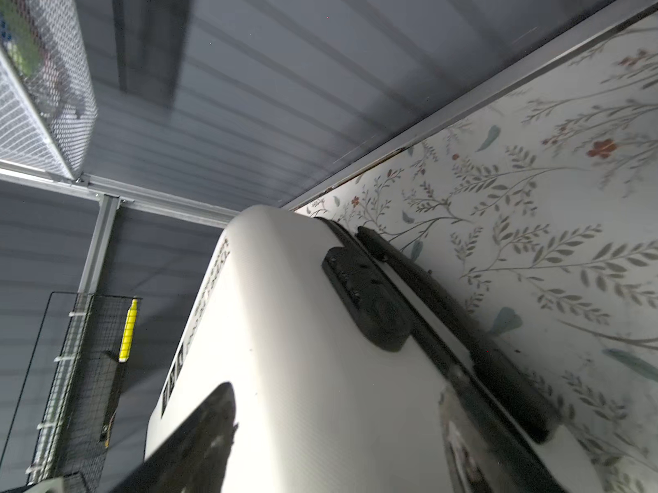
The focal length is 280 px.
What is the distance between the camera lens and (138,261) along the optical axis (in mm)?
745

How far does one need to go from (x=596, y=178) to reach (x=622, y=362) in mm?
118

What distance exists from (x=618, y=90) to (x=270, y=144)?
0.433m

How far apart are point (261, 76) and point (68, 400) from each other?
77.1cm

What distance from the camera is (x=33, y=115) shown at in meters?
0.217

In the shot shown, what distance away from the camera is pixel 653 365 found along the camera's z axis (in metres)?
0.161

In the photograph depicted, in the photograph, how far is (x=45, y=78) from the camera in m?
0.216

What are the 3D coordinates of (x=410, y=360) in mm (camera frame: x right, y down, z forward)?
(45, 58, 151)

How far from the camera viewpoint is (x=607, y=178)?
7.46 inches

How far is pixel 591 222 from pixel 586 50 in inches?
5.24

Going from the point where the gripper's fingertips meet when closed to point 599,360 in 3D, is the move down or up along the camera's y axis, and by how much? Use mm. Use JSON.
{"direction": "down", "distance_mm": 23}

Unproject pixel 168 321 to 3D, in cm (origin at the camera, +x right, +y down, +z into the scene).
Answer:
(-42.8, 18.6, 76.5)

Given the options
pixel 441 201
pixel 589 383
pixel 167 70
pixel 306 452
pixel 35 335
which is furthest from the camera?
pixel 35 335

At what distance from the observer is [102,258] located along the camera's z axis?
0.695m

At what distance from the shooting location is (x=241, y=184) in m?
0.668

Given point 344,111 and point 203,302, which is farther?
point 344,111

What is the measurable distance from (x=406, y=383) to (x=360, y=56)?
0.990ft

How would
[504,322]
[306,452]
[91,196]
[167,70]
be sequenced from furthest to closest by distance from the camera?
[91,196]
[167,70]
[504,322]
[306,452]

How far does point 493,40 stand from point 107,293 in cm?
88.4

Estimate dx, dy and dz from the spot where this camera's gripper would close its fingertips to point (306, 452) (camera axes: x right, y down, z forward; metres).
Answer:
(-0.011, 0.024, 0.010)

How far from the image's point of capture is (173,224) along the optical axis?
0.797 meters

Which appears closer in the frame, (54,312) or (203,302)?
(203,302)

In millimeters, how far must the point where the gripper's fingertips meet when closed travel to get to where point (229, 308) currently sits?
111

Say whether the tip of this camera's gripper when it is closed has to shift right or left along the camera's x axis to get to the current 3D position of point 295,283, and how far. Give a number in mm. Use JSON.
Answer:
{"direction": "left", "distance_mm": 22}

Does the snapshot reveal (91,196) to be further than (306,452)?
Yes

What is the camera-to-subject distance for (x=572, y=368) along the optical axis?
0.629ft

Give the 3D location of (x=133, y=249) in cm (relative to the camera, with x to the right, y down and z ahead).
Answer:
(-50.7, 0.6, 74.1)
